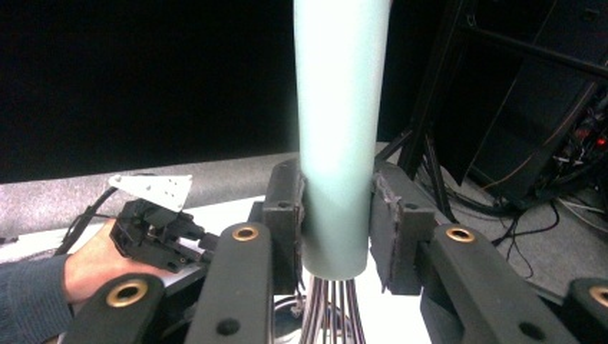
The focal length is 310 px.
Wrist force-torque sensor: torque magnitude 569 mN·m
Okay, the surface at (476, 75) versus the teal handle near (337, 144): which one's closer to the camera? Tell me briefly.
=> Looks like the teal handle near (337, 144).
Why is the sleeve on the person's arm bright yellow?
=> It's not yellow; it's dark blue-grey.
Using depth, how far is the teal handle near (337, 144) from the surface at (109, 83)? Tell me briefly.
=> Approximately 122.6 cm.
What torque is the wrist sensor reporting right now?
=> The wrist sensor reports a torque of 569 mN·m.
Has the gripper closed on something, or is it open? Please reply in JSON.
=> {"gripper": "closed"}
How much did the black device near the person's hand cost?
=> I can't tell its price from a photo.
